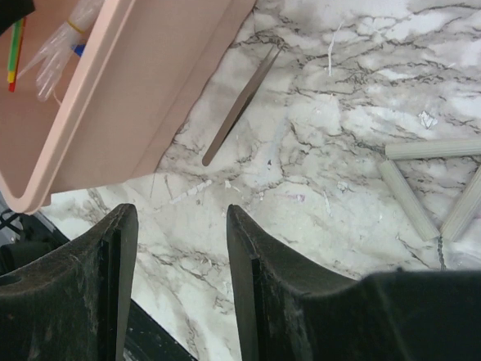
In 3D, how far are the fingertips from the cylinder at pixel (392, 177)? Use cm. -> 15.7 cm.
